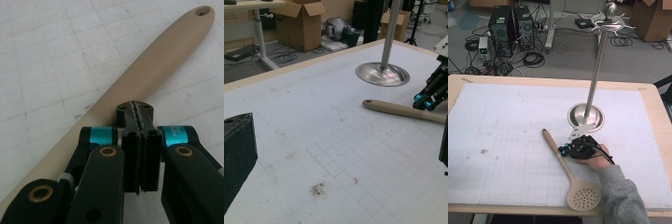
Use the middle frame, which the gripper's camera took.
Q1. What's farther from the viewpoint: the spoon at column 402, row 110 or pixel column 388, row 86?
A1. Pixel column 388, row 86.

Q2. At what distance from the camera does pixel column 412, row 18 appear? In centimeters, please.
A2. 338.5 cm.

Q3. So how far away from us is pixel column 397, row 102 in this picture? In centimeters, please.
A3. 46.3 cm.

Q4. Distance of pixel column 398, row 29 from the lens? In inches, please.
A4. 101.6 in.

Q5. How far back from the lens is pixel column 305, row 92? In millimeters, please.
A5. 476 mm.

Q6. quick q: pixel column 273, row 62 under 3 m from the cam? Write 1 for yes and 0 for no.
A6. 1

